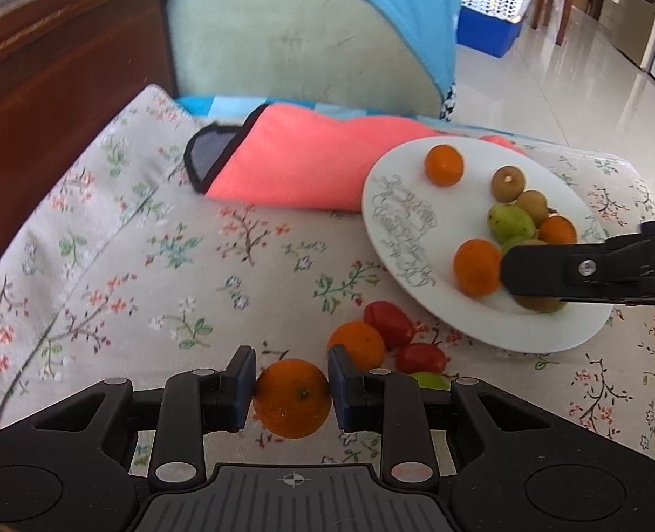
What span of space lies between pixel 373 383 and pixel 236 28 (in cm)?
41.0

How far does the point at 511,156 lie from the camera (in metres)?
0.33

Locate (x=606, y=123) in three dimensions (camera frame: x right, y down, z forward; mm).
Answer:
(1102, -540, 1225)

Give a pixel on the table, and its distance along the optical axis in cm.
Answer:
(90, 274), 24.4 cm

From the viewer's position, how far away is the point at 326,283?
24.8 cm

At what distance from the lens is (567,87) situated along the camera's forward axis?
4.589 feet

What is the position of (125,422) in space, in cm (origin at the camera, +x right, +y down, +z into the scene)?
(-4.5, 3.6, 7.9)

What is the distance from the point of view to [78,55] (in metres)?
0.24

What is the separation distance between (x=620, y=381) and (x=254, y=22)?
460mm

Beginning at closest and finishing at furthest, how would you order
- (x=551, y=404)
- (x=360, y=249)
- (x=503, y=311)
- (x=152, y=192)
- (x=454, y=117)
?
(x=551, y=404) → (x=503, y=311) → (x=360, y=249) → (x=152, y=192) → (x=454, y=117)

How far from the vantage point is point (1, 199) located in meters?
0.20

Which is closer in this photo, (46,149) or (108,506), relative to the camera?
(108,506)

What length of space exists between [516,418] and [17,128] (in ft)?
1.03

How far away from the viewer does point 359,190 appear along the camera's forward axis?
0.29 m

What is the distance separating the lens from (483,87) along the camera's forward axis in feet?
4.11

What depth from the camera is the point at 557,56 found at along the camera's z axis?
5.537 feet

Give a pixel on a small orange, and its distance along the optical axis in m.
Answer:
(292, 404), 0.137 m

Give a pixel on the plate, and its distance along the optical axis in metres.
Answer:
(408, 220), 0.274 metres

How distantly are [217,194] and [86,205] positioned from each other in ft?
0.34

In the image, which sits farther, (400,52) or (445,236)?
(400,52)
